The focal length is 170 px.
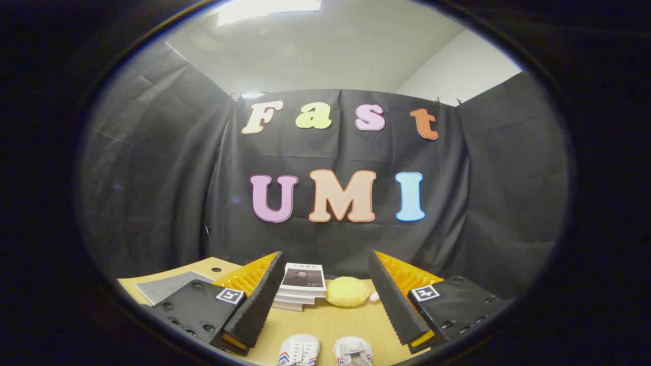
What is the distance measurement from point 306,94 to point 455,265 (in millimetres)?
1771

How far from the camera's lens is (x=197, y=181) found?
0.876 meters

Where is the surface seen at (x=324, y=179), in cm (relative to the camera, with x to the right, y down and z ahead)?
(-2.9, -6.8, 96.2)

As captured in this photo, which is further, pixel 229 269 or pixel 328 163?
pixel 328 163

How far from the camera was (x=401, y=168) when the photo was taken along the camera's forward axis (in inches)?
36.58

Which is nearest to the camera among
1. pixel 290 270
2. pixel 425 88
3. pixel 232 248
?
pixel 290 270

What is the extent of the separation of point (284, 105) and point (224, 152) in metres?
0.606

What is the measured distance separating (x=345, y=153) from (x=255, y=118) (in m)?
0.800

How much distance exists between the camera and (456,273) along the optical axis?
2.331 feet

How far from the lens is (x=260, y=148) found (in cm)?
105.1

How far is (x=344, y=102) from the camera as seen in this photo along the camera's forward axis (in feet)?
3.426

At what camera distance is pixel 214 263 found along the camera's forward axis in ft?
2.267

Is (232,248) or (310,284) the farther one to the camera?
(232,248)

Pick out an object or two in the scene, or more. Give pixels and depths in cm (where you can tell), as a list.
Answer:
- wooden table (336, 322)
- round yellow cushion (347, 291): 48.1 cm
- grey sheet (163, 286)

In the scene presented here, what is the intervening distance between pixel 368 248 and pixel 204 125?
4.855 ft

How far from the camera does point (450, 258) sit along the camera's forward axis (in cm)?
76.8

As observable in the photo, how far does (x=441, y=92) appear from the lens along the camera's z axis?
1.128m

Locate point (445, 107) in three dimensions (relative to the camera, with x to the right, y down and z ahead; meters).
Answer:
(0.950, -0.770, 0.957)
